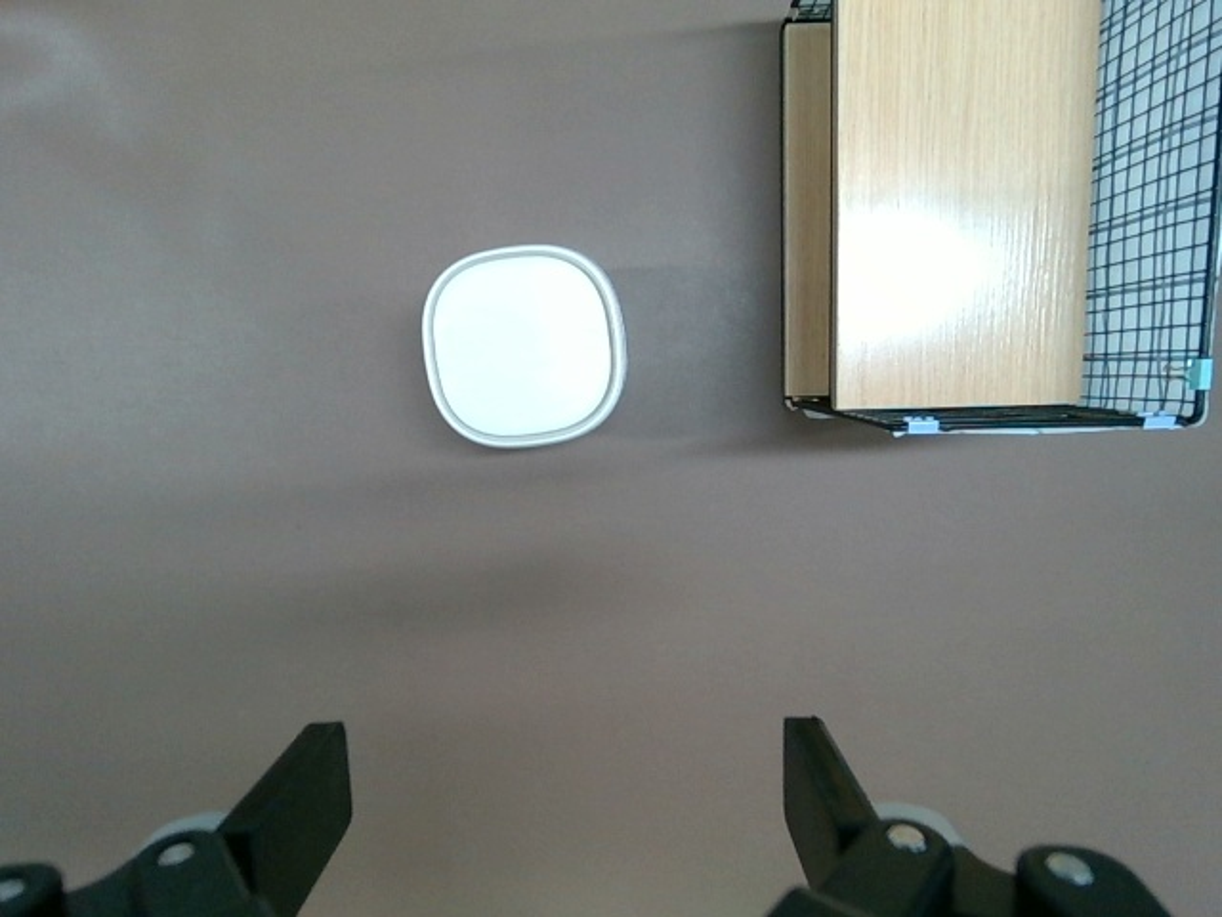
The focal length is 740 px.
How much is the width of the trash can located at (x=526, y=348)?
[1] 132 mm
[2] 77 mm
[1] 132 mm
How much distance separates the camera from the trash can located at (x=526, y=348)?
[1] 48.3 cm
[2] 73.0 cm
[1] 48.3 cm
